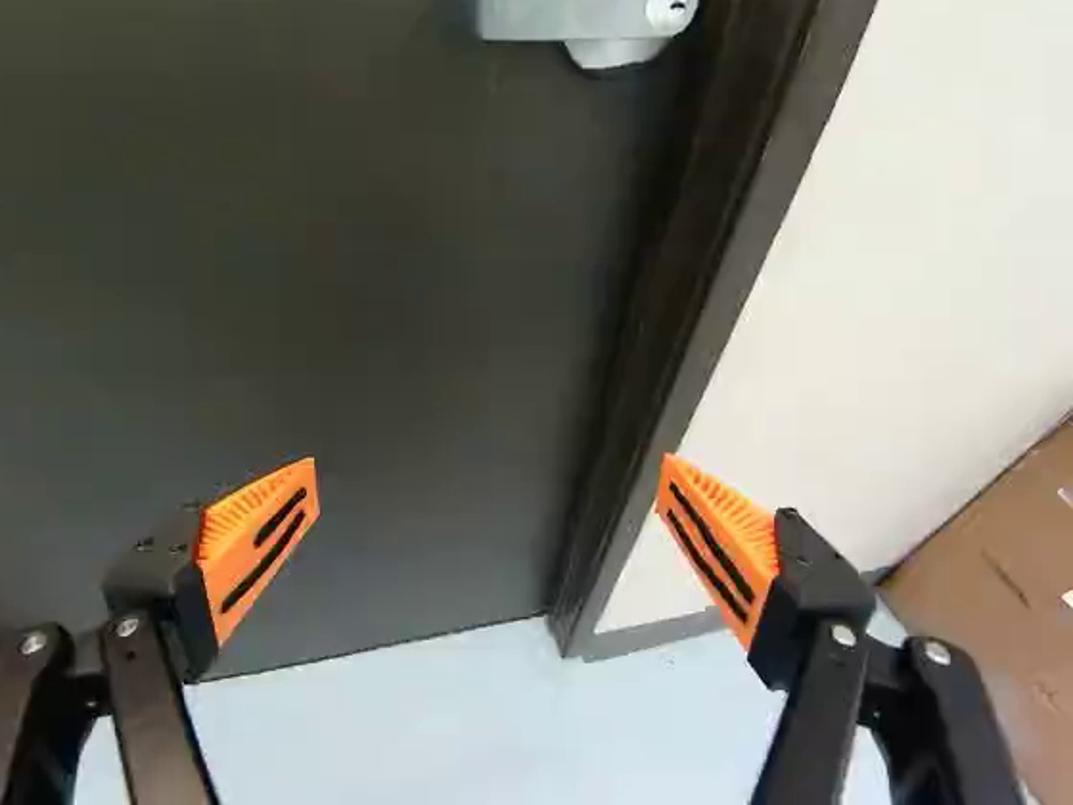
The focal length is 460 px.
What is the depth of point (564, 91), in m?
0.329
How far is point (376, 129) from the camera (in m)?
0.325
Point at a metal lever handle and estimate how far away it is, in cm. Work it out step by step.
Position in the image: (637, 4)
Opposite edges: (475, 11), (696, 3)
Span in pixels = √((696 − 475)² + (11 − 3)²) = 221 px
Actual span ≈ 12.1 cm
Depth = focal length × actual span ÷ span in pixels = 460 × 12.1 ÷ 221 = 25.2 cm
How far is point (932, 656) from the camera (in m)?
0.095
